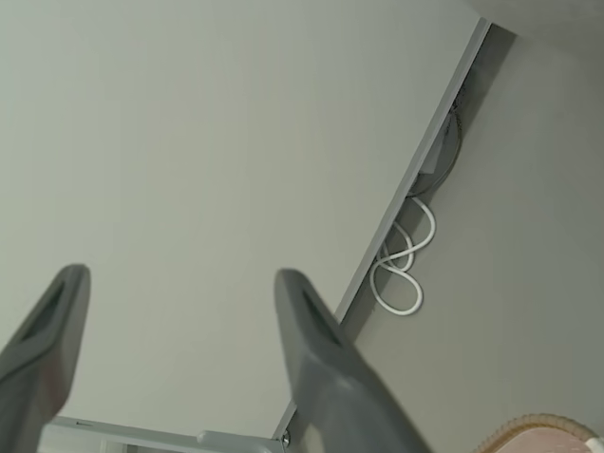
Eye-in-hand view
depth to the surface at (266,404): 99 centimeters
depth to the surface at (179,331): 85 centimeters
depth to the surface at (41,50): 58 centimeters
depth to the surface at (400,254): 91 centimeters
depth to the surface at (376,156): 80 centimeters
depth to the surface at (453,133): 86 centimeters
